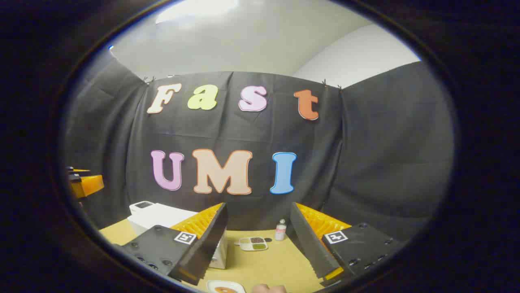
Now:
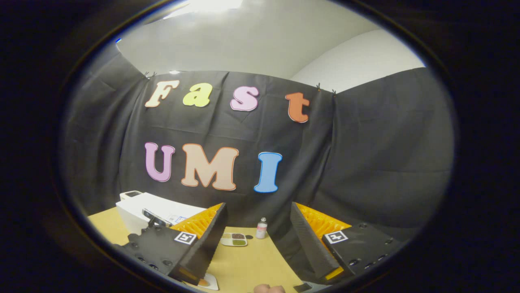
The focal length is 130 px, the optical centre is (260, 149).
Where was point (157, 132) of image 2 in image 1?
[163, 138]
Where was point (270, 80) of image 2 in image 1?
[277, 79]
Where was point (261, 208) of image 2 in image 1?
[278, 209]
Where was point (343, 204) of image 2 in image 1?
[359, 200]
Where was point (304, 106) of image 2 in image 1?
[313, 103]
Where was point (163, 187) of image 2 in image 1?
[175, 197]
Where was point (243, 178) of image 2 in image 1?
[258, 181]
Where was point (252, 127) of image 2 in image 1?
[263, 127]
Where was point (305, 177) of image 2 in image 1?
[320, 175]
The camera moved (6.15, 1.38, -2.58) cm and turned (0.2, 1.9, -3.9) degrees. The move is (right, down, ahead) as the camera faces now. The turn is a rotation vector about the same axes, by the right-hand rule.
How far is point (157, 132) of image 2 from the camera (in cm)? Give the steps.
Match in image 1: (163, 138)
Lens distortion: too large to triangulate
Depth by eye ≈ 71.0 cm
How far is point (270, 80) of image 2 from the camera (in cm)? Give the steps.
Match in image 1: (277, 79)
Lens distortion: too large to triangulate
Depth by eye ≈ 95.2 cm
